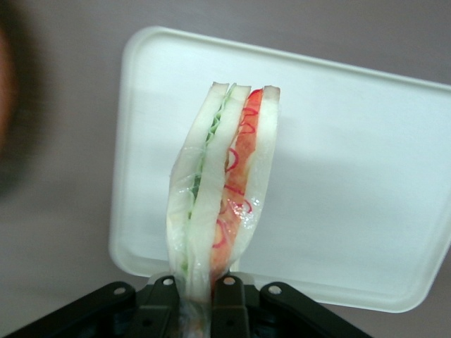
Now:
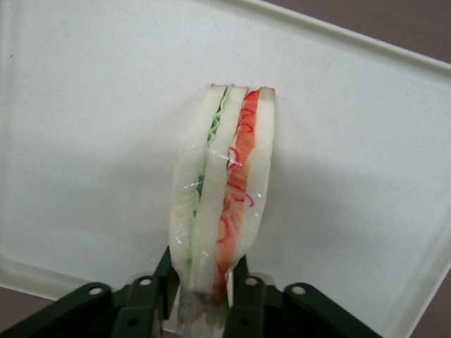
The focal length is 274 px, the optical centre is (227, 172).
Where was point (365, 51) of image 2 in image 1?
[389, 82]
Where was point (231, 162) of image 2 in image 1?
moved
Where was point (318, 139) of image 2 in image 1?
[360, 145]
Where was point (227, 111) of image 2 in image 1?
moved
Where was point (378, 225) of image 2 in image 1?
[407, 200]
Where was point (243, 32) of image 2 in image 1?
[304, 79]
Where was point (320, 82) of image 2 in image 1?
[359, 106]
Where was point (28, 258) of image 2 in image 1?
[155, 253]
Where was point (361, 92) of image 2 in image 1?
[388, 110]
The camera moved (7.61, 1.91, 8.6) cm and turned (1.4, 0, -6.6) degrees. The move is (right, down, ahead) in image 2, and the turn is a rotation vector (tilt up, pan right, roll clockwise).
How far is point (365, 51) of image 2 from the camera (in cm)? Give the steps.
Match in image 1: (389, 82)
Lens distortion: small
Without the rotation = (389, 82) rotated by (-1.4, 0, 6.6) degrees = (397, 108)
Parallax in y = 108 - 51 = 57 px
Pixels from centre = 108 - 172 = -64 px
Depth = (focal length * move down - pixels from centre * move ahead) / parallax = (274 * 1.91 - (-64) * 8.6) / 57 = (523.34 - (-550.4)) / 57 = 1073.74 / 57 = 18.8 cm
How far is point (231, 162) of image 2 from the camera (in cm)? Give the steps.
Match in image 1: it moved, so can't triangulate
Depth by eye: about 13.6 cm
